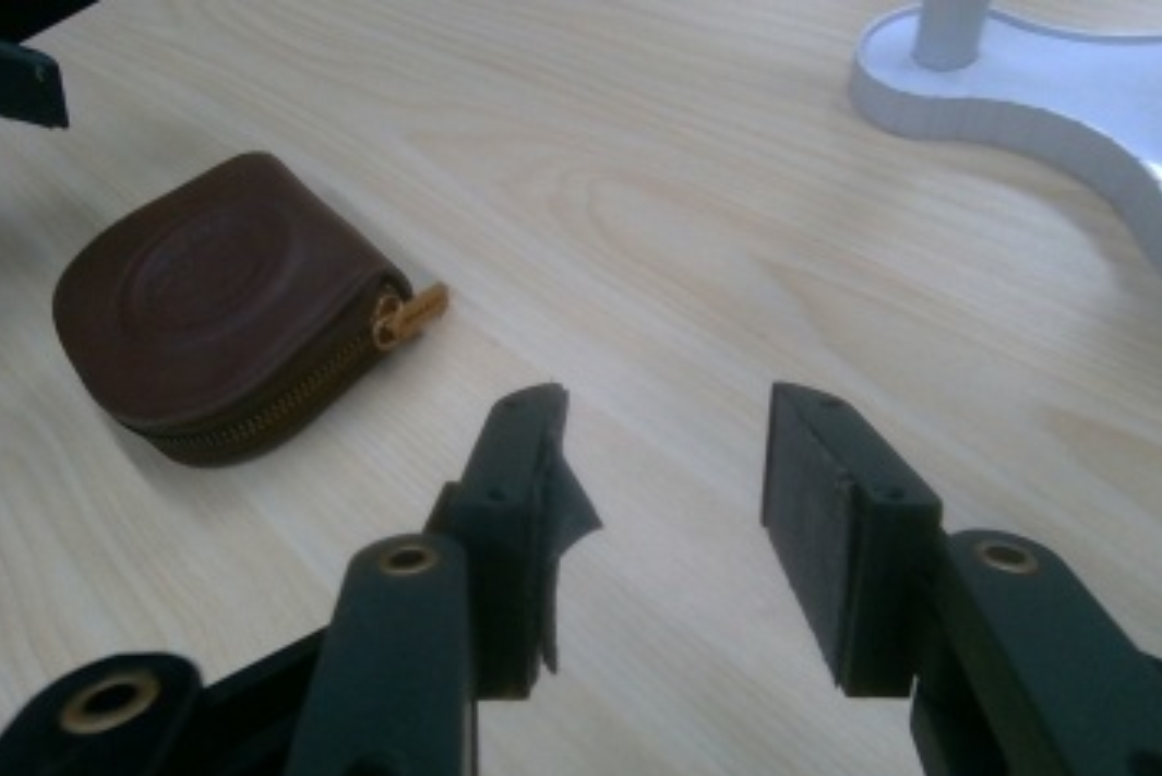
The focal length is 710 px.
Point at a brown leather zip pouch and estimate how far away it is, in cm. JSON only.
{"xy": [234, 302], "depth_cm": 20.0}
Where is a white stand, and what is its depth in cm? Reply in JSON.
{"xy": [1134, 109], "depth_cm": 20.4}
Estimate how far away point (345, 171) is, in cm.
27.6
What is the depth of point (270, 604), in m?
0.176
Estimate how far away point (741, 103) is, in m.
0.259
